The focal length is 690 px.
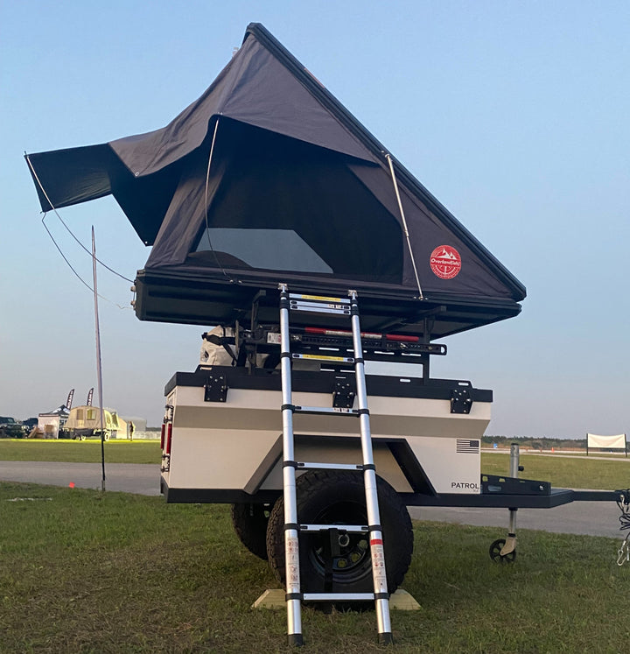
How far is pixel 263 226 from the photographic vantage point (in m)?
5.49

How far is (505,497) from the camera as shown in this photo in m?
5.48

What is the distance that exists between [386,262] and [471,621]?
275 cm

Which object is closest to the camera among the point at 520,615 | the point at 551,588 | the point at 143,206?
the point at 520,615

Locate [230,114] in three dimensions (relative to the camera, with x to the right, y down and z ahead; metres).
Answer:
(-0.62, -1.57, 5.06)

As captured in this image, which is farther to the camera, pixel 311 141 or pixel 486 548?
pixel 486 548

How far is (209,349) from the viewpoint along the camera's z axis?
7.36 meters

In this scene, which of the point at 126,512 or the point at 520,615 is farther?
the point at 126,512

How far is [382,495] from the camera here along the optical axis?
4.50m

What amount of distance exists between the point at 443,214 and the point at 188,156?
6.82 feet

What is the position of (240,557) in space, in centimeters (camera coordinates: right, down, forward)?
(-72, 221, 658)

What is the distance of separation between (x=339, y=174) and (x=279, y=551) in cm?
300

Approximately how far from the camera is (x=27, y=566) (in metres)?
5.77

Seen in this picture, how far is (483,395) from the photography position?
5.28 meters

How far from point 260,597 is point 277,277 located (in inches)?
89.9

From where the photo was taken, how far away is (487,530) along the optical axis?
8922 mm

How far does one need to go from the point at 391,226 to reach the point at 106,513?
20.2ft

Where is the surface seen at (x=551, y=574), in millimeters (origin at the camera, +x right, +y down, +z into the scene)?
(2055, 2150, 5961)

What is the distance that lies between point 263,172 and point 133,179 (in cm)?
144

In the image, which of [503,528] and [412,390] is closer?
[412,390]

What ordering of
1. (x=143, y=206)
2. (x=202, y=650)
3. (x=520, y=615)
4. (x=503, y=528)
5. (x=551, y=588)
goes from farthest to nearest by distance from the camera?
(x=503, y=528) > (x=143, y=206) > (x=551, y=588) > (x=520, y=615) > (x=202, y=650)

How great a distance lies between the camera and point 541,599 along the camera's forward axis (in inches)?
196

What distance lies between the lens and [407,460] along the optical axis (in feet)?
16.5
